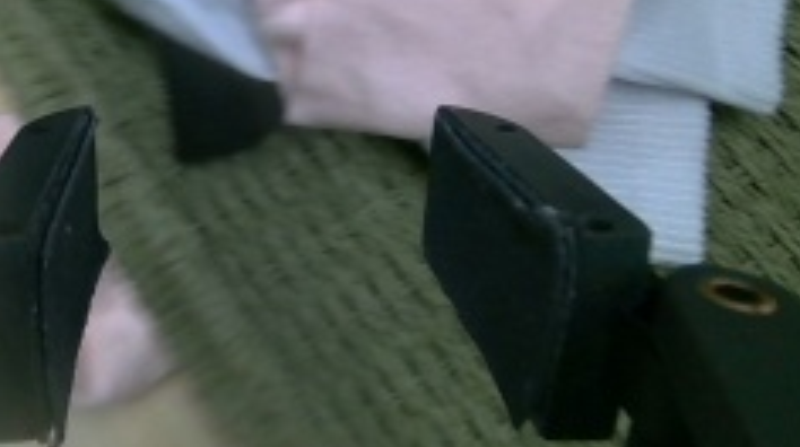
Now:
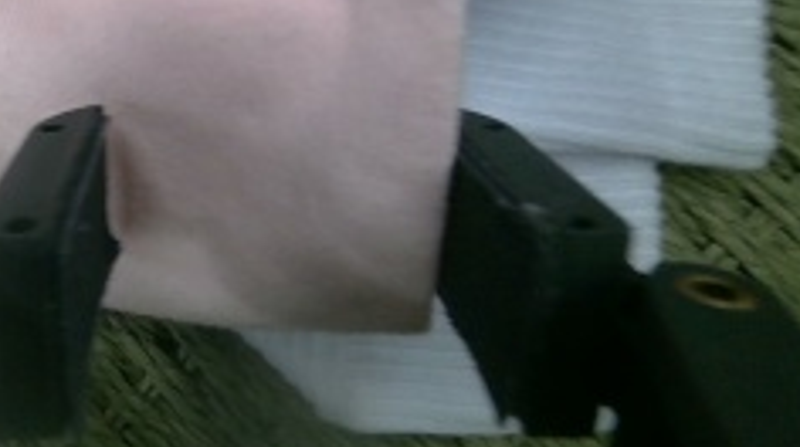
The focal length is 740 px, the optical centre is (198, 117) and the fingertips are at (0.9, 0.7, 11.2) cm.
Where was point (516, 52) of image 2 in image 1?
[633, 23]
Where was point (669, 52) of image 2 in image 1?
[723, 38]
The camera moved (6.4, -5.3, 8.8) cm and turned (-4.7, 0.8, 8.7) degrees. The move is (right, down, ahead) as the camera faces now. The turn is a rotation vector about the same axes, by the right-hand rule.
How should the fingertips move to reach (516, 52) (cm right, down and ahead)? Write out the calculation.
Match in image 1: (633, 23)
Lens distortion: small
Without the rotation = (633, 23) rotated by (4.7, -0.8, -8.7) degrees = (603, -103)
Disparity in y = -103 − 52 = -155 px
Pixels from centre = -103 − 117 = -220 px
Depth = (focal length × move down − pixels from centre × move ahead) ÷ disparity = (740 × (-5.3) − (-220) × 8.8) ÷ (-155) = (-3922 − (-1936)) ÷ (-155) = -1986 ÷ (-155) = 12.8 cm
Right of the camera = (x − centre x) × depth ÷ focal length = (516 − 198) × 12.8 ÷ 740 = 5.5 cm
Down from the camera = (y − centre y) × depth ÷ focal length = (52 − 117) × 12.8 ÷ 740 = -1.1 cm
From the fingertips = (right, down, depth) − fingertips = (5.5, -1.1, 12.8) − (0.9, 0.7, 11.2) = (4.6, -1.8, 1.6) cm
Would closing now pinch that exact spot? no
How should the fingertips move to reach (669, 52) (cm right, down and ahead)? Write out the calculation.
Match in image 1: (723, 38)
Lens distortion: small
Without the rotation = (723, 38) rotated by (4.7, -0.8, -8.7) degrees = (694, -102)
Disparity in y = -102 − 52 = -154 px
Pixels from centre = -102 − 117 = -219 px
Depth = (focal length × move down − pixels from centre × move ahead) ÷ disparity = (740 × (-5.3) − (-219) × 8.8) ÷ (-154) = (-3922 − (-1927.2)) ÷ (-154) = -1994.8 ÷ (-154) = 13.0 cm
Right of the camera = (x − centre x) × depth ÷ focal length = (669 − 198) × 13.0 ÷ 740 = 8.3 cm
Down from the camera = (y − centre y) × depth ÷ focal length = (52 − 117) × 13.0 ÷ 740 = -1.1 cm
From the fingertips = (right, down, depth) − fingertips = (8.3, -1.1, 13.0) − (0.9, 0.7, 11.2) = (7.4, -1.8, 1.8) cm
Would closing now pinch that exact spot? no
